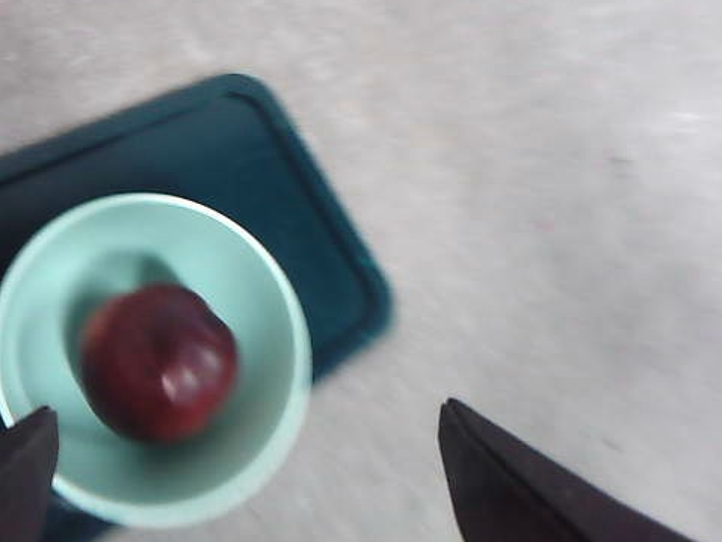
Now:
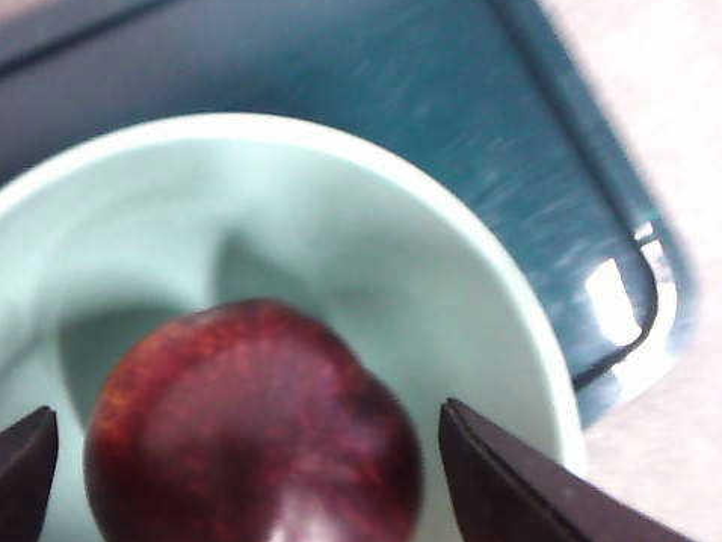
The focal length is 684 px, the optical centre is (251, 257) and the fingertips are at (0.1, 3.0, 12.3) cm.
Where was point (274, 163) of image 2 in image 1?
[167, 218]
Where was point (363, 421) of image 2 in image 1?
[212, 327]
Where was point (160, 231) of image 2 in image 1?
[113, 253]
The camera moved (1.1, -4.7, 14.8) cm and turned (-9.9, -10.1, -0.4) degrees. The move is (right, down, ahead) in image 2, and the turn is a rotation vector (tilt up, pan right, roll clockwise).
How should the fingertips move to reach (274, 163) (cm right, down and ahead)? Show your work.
In image 1: (167, 218)
Lens distortion: small
Corrected for the turn = (167, 218) rotated by (9.9, 10.1, 0.4) degrees = (288, 97)
Parallax in y = 97 − 163 = -66 px
Pixels from centre = 97 − 257 = -160 px
Depth = (focal length × move down − pixels from centre × move ahead) ÷ parallax = (684 × (-4.7) − (-160) × 14.8) ÷ (-66) = (-3214.8 − (-2368)) ÷ (-66) = -846.8 ÷ (-66) = 12.8 cm
Right of the camera = (x − centre x) × depth ÷ focal length = (274 − 251) × 12.8 ÷ 684 = 0.4 cm
Down from the camera = (y − centre y) × depth ÷ focal length = (163 − 257) × 12.8 ÷ 684 = -1.8 cm
From the fingertips = (right, down, depth) − fingertips = (0.4, -1.8, 12.8) − (0.1, 3.0, 12.3) = (0.3, -4.8, 0.5) cm
Is that point where the fingertips would close? no
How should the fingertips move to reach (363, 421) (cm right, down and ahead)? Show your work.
In image 1: (212, 327)
Lens distortion: small
Corrected for the turn = (212, 327) rotated by (9.9, 10.1, 0.4) degrees = (333, 208)
Parallax in y = 208 − 421 = -213 px
Pixels from centre = 208 − 257 = -49 px
Depth = (focal length × move down − pixels from centre × move ahead) ÷ parallax = (684 × (-4.7) − (-49) × 14.8) ÷ (-213) = (-3214.8 − (-725.2)) ÷ (-213) = -2489.6 ÷ (-213) = 11.7 cm
Right of the camera = (x − centre x) × depth ÷ focal length = (363 − 251) × 11.7 ÷ 684 = 1.9 cm
Down from the camera = (y − centre y) × depth ÷ focal length = (421 − 257) × 11.7 ÷ 684 = 2.8 cm
From the fingertips = (right, down, depth) − fingertips = (1.9, 2.8, 11.7) − (0.1, 3.0, 12.3) = (1.8, -0.2, -0.6) cm
Is that point where the fingertips would close? yes
